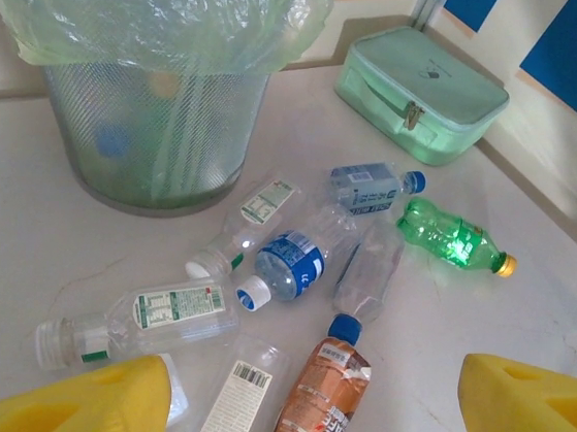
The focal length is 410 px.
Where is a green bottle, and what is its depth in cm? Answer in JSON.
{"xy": [451, 237], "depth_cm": 51.6}
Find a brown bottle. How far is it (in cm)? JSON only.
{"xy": [317, 412], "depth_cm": 33.0}
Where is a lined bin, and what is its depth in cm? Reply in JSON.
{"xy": [153, 123], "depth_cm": 35.9}
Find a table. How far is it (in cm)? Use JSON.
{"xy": [554, 330], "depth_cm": 53.1}
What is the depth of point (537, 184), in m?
0.77
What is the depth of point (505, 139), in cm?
79.5
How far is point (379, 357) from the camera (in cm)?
43.8
